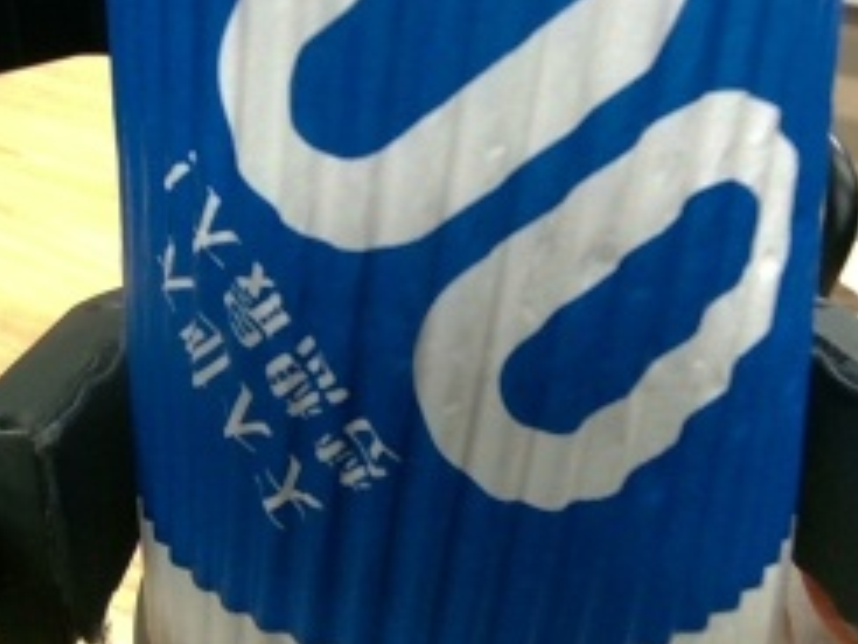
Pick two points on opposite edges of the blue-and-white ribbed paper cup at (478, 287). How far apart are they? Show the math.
Actual size ≈ 5.3 cm
Edge pixels: (131, 287), (814, 287)
Apparent size = 814 - 131 = 683 px
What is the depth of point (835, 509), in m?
0.074
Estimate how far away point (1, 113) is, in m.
0.486
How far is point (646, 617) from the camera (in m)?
0.057
